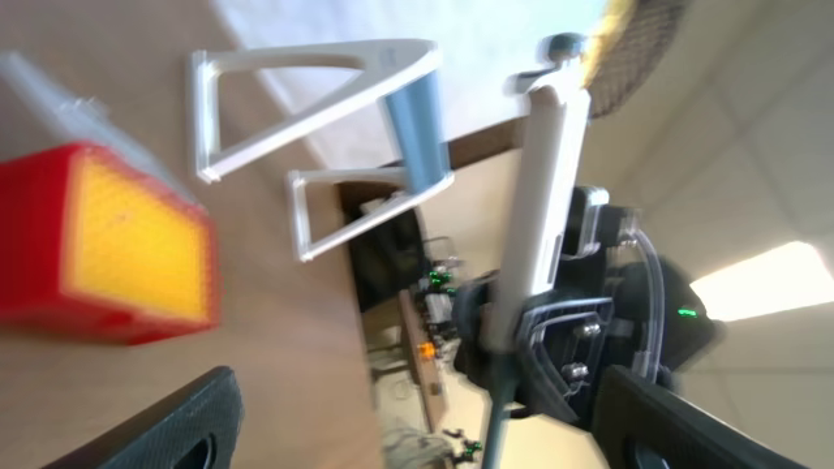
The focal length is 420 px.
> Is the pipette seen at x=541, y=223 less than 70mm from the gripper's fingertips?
no
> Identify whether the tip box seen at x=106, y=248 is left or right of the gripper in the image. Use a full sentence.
For alignment with the tip box seen at x=106, y=248, the direction of travel is left.
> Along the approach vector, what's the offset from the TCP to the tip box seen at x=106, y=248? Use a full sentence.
The tip box seen at x=106, y=248 lies ahead of the gripper tips, along the gripper axis, by 113mm.
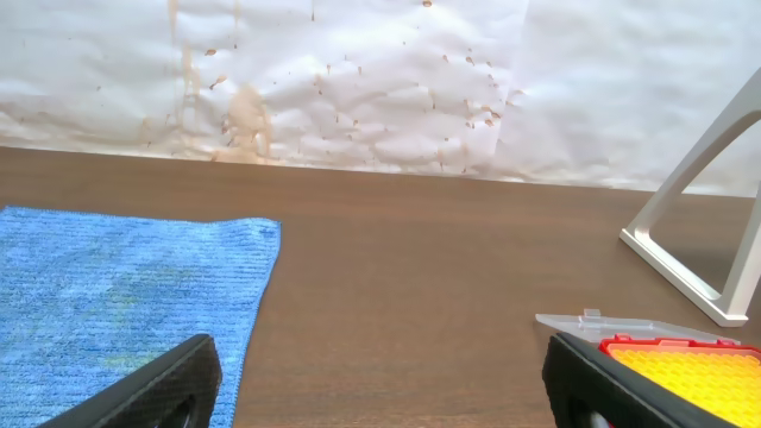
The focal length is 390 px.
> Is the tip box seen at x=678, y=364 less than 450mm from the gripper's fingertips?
yes
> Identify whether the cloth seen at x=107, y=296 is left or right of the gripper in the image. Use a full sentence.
For alignment with the cloth seen at x=107, y=296, the direction of travel is left.
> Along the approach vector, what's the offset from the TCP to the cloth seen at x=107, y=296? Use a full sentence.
The cloth seen at x=107, y=296 lies ahead of the gripper tips, along the gripper axis, by 176mm.
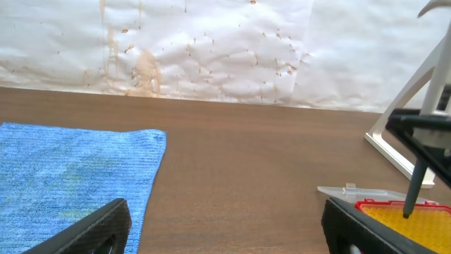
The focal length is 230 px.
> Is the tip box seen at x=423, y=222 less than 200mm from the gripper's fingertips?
no
